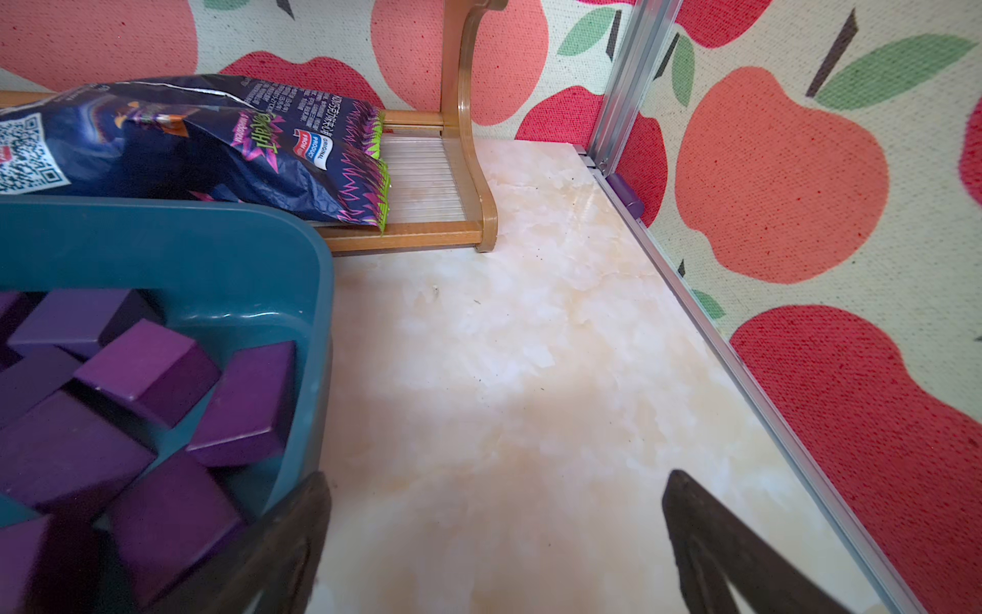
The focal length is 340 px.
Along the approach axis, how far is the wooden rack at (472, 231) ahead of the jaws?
The wooden rack is 174 mm ahead.
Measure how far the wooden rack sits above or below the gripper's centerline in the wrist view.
Move 17 mm up.
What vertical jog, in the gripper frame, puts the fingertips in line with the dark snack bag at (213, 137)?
Roughly 77 mm up.
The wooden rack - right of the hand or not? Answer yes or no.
no
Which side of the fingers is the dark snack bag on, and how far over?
Should be 143 mm left.
